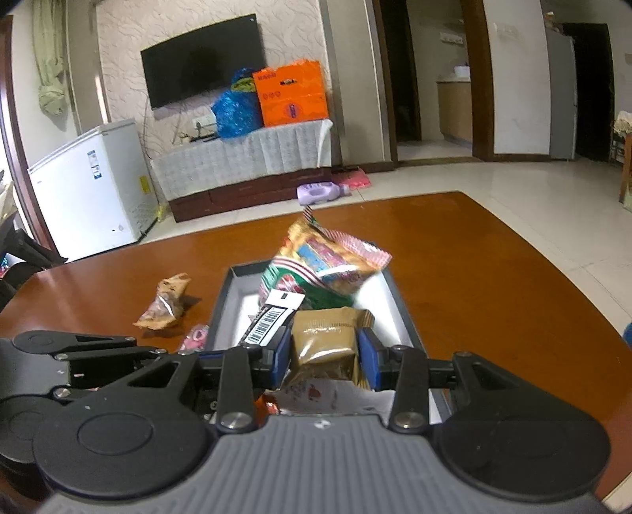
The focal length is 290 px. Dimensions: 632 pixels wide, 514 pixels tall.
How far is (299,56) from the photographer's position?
5.772ft

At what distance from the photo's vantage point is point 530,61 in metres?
1.760

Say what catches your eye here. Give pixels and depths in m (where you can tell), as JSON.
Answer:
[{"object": "stick packet", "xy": [273, 316]}, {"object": "tray", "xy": [403, 314], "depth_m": 0.239}, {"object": "tan square snack packet", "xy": [325, 340], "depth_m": 0.129}]

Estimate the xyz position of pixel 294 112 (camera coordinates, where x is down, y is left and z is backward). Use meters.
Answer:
(-0.906, 0.142, -1.621)

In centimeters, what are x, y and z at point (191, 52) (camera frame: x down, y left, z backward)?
(-155.3, 94.4, -161.0)

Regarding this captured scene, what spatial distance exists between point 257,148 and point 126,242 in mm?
1146

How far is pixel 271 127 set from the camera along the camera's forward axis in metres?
1.674

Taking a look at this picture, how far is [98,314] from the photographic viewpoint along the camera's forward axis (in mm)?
360

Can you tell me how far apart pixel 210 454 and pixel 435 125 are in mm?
3993

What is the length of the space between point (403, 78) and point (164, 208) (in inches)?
118.40

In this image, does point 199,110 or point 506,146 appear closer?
point 199,110

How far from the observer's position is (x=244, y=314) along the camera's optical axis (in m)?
0.316

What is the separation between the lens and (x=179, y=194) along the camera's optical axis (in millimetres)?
1826

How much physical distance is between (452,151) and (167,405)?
320.7cm

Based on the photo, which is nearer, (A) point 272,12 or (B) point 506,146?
(A) point 272,12

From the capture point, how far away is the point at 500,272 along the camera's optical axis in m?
0.314

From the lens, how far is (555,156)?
7.664ft

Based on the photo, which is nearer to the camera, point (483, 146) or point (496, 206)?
point (496, 206)
